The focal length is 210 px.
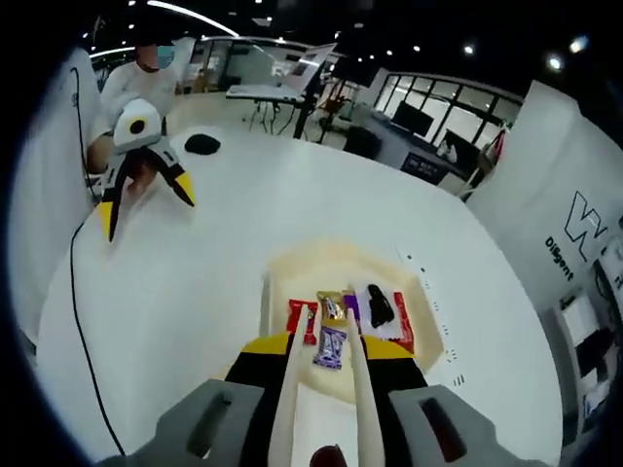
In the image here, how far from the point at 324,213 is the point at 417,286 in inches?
7.86

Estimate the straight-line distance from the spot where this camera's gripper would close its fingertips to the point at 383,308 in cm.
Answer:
10.3

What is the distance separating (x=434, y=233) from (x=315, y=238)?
326mm

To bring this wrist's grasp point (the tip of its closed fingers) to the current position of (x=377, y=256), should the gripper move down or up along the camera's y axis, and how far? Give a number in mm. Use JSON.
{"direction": "up", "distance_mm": 37}

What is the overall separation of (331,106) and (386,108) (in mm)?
2564

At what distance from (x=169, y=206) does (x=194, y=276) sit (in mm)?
145

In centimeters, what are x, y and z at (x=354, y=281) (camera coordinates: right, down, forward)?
(4.0, 5.0, 26.1)

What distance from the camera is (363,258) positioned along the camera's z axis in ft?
0.92

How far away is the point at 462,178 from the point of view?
1.98 meters

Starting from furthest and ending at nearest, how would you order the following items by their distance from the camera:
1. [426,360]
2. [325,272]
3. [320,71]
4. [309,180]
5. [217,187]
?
[320,71] > [309,180] > [217,187] > [325,272] > [426,360]

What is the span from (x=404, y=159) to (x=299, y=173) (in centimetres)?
189.7

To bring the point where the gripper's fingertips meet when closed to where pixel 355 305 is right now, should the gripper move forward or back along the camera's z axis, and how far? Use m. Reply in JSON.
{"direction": "forward", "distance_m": 0.093}

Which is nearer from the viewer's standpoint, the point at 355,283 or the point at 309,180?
the point at 355,283

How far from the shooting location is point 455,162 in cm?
197.7

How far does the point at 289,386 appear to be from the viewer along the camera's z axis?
0.06 metres

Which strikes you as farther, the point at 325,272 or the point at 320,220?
the point at 320,220

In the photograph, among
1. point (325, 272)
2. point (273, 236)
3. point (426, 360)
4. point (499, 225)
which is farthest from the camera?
point (499, 225)

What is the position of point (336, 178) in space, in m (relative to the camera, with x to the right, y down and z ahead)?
(0.031, -0.158, 0.485)

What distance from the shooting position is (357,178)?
53.2cm

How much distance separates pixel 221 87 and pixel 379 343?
5.98 m

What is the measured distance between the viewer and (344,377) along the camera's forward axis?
17.0 cm

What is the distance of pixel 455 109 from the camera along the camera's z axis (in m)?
2.96

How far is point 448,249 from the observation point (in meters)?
0.43

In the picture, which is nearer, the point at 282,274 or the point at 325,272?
the point at 282,274

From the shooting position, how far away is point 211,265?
0.22 m

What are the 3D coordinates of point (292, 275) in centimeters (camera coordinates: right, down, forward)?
(-3.6, 3.8, 23.5)

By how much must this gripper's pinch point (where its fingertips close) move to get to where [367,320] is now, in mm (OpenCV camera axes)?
(35, 27, 78)
